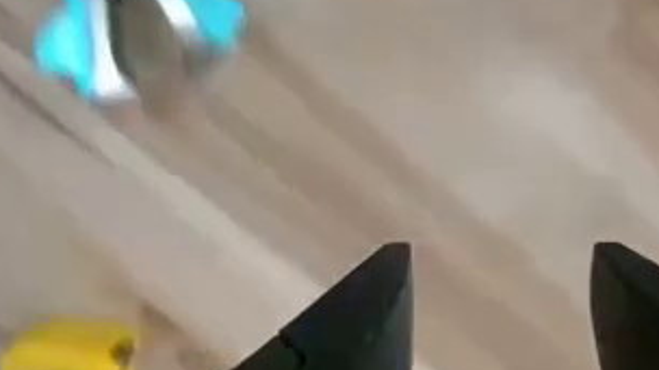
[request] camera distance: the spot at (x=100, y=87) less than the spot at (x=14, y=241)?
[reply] Yes
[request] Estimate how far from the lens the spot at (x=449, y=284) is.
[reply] 22.4 centimeters
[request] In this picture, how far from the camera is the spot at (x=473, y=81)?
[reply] 19.8 centimeters
